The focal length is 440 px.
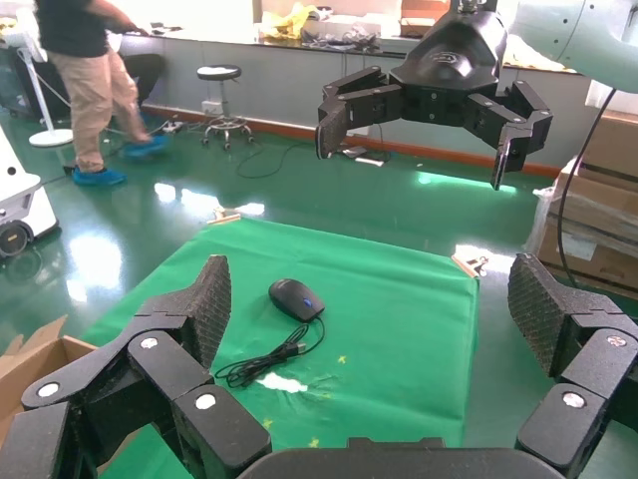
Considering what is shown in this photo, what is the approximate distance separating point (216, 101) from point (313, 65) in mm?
996

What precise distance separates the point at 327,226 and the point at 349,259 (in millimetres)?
1648

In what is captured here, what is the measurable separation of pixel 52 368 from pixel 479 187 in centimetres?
271.0

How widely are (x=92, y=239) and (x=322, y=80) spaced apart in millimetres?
1968

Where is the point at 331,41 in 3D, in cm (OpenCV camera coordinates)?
(9.9, -150.2, 329.7)

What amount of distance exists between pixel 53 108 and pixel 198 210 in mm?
2284

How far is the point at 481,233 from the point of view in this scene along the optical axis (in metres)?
2.388

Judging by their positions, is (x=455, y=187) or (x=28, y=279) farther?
(x=455, y=187)

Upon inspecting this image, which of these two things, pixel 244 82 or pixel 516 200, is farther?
pixel 244 82

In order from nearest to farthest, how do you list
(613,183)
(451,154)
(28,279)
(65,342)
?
(65,342), (613,183), (28,279), (451,154)

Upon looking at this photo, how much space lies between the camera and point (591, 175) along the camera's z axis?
64.99 inches

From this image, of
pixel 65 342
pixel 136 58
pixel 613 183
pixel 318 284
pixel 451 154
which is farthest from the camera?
pixel 136 58

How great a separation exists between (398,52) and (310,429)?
307.3cm

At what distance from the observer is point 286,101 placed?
352.8 cm

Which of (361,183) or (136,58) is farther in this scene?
(136,58)

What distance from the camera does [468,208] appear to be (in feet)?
8.634

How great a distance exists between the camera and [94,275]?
2.137m

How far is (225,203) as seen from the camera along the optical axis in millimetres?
2721

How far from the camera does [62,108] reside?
398.8cm

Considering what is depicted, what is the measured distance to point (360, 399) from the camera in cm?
58.3

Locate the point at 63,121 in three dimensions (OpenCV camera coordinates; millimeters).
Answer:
(-2269, -1052, 3984)

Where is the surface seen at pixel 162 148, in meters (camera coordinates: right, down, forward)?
(-1.207, -0.710, 3.450)

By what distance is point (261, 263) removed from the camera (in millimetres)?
843
